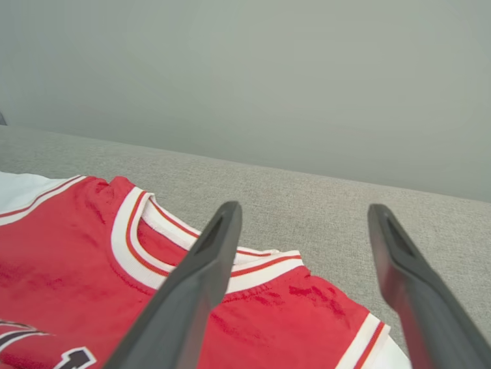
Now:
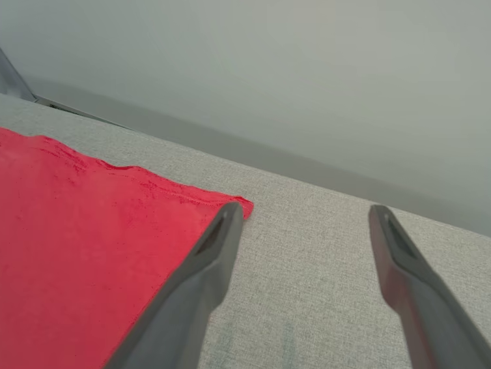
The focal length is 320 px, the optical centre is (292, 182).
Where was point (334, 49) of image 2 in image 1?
[324, 69]
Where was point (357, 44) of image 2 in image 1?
[342, 61]
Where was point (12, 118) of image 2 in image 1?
[38, 133]
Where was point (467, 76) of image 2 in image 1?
[432, 74]
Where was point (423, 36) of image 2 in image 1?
[393, 47]
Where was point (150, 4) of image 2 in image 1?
[166, 55]
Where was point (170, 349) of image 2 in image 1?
on the gripper
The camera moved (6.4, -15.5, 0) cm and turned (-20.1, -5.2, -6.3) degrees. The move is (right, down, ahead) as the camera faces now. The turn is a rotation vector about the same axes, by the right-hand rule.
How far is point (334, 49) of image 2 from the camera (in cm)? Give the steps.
In image 1: (324, 69)
Lens distortion: small
With the camera's turn undone = (324, 69) rotated by (20.1, 5.2, 6.3) degrees = (387, -78)
Shift in y = -78 - 49 = -127 px
Pixels from centre = -78 - 182 = -260 px
Depth = (focal length * move down - pixels from centre * move ahead) / shift = (320 * (-15.5) - (-260) * 0) / (-127) = (-4960 - 0) / (-127) = -4960 / (-127) = 39.1 cm
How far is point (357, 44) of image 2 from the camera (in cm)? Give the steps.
In image 1: (342, 61)
Lens distortion: small
With the camera's turn undone = (342, 61) rotated by (20.1, 5.2, 6.3) degrees = (412, -89)
Shift in y = -89 - 44 = -133 px
Pixels from centre = -89 - 182 = -271 px
Depth = (focal length * move down - pixels from centre * move ahead) / shift = (320 * (-15.5) - (-271) * 0) / (-133) = (-4960 - 0) / (-133) = -4960 / (-133) = 37.3 cm
